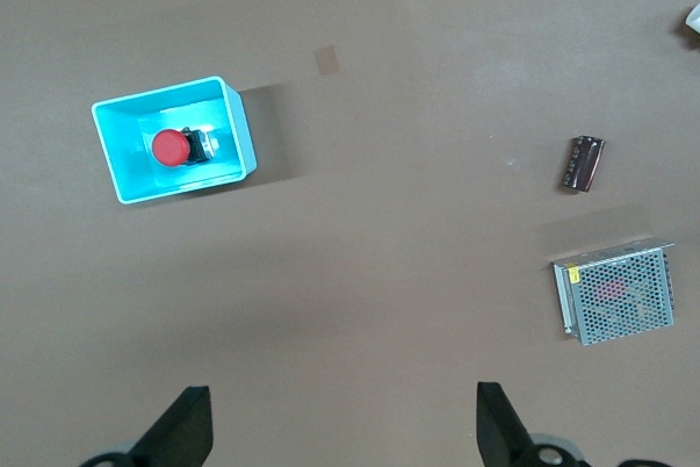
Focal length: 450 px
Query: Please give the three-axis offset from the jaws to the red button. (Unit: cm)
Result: Left 20.1 centimetres / up 11.2 centimetres / forward 30.8 centimetres
